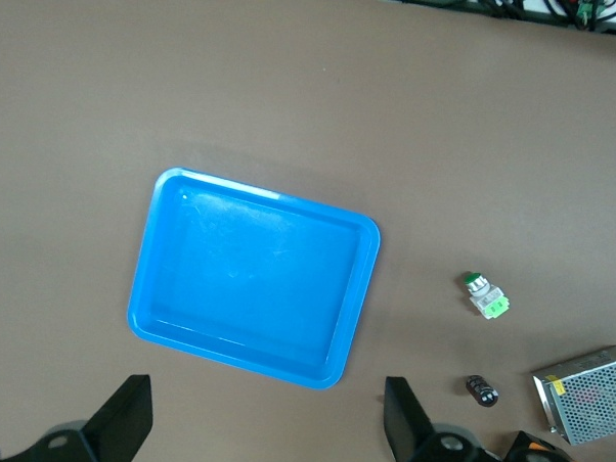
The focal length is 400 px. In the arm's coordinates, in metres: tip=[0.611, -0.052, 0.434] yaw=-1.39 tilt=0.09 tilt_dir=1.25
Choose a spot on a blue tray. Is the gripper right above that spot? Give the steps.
Blue tray: at (252, 275)
Where the gripper would land: (308, 277)
Offset right in the picture ≈ -0.086 m
Offset up in the picture ≈ 0.004 m
Picture right, in the arm's axes = (cos(yaw), sin(yaw)) = (cos(-1.39), sin(-1.39)) = (0.180, -0.984)
Picture up, in the arm's axes = (-sin(yaw), cos(yaw)) = (0.984, 0.180)
Move = offset right × picture right + offset up × picture up = -0.086 × (0.180, -0.984) + 0.004 × (0.984, 0.180) = (-0.012, 0.085) m
Goal = tip + move = (0.611, -0.052) + (-0.012, 0.085) = (0.599, 0.033) m
Length of the move = √((-0.012)² + 0.085²) = 0.086 m
Lined up (within 0.02 m)? 0.086 ≥ 0.02, so no
